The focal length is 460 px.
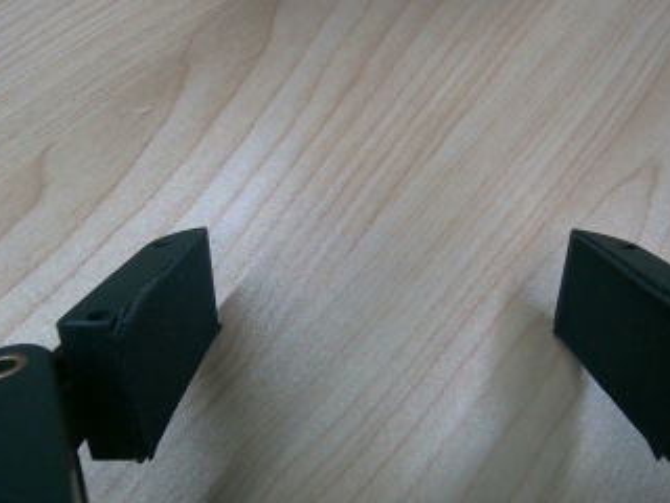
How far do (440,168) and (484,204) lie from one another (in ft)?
0.050

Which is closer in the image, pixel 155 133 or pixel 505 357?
pixel 505 357

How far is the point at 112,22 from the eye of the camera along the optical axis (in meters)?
0.149

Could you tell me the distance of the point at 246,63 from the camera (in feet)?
0.458

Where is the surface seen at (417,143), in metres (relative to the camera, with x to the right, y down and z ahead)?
(0.023, -0.030, 0.124)

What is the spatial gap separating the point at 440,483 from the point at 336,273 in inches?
1.94

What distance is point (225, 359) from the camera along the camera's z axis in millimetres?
100

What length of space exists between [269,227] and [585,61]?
11.0 cm

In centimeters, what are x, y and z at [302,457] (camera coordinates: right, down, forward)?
(-0.6, 4.1, 9.1)

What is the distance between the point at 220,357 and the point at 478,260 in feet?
0.209

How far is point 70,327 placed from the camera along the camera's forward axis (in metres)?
0.062

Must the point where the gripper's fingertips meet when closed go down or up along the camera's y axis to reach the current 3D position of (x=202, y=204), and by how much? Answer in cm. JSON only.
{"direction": "up", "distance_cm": 2.0}

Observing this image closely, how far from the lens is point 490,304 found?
103 millimetres

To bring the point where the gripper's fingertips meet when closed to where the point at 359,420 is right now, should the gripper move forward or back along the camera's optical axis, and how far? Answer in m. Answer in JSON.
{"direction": "back", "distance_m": 0.019}

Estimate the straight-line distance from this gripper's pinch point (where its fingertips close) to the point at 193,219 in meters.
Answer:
0.052

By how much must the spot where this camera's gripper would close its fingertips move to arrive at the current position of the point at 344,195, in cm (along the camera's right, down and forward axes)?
(-1.1, -2.2, 0.4)

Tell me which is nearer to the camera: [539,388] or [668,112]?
[539,388]

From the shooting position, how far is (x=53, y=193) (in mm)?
121

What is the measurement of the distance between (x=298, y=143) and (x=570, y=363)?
8.7 centimetres

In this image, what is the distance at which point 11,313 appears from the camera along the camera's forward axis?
107 millimetres

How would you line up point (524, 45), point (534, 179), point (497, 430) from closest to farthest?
1. point (497, 430)
2. point (534, 179)
3. point (524, 45)

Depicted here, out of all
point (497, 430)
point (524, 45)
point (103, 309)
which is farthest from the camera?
point (524, 45)

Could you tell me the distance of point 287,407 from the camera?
95mm

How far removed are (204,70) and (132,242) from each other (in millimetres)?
59

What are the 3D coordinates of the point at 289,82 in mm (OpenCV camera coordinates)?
(-13, -50, 136)

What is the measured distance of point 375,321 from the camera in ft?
0.337
